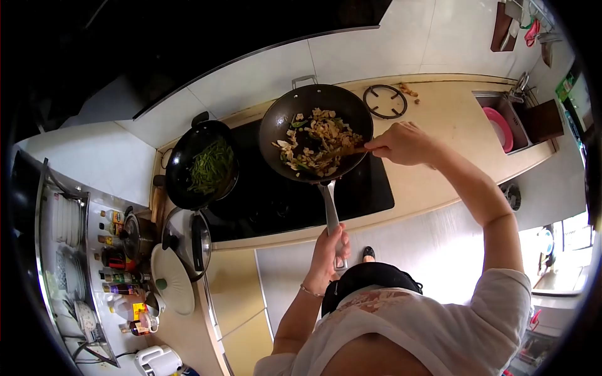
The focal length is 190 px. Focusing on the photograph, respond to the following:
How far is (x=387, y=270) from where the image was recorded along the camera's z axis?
43.4 cm

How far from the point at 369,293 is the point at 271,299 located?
1097 millimetres

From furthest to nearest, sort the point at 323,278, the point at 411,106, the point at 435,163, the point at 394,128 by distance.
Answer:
1. the point at 411,106
2. the point at 323,278
3. the point at 394,128
4. the point at 435,163

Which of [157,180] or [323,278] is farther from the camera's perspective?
[157,180]

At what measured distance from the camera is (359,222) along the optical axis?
573 mm

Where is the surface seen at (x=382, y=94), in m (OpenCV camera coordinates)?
(0.302, -0.345, 0.662)

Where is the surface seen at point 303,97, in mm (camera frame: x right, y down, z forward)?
(-9, -280, 598)

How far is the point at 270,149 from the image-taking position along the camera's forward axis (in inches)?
21.62

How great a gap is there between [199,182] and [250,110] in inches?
13.79

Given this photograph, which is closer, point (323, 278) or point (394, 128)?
point (394, 128)

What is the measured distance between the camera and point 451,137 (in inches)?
21.81

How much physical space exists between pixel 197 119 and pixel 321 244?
62.6 centimetres

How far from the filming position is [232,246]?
59.6cm

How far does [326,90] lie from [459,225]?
4.337ft

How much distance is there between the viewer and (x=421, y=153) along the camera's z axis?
0.250 meters

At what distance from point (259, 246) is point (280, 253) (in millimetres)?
703

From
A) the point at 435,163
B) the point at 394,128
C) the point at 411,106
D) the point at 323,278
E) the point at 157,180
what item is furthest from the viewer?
the point at 157,180

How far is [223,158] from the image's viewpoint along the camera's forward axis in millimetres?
608

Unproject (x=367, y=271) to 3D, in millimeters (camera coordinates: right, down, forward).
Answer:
(163, 238, 456)

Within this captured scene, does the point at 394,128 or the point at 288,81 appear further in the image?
the point at 288,81

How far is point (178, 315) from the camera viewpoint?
0.539 m

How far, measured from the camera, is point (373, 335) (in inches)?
7.89

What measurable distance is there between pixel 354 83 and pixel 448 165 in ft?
1.827
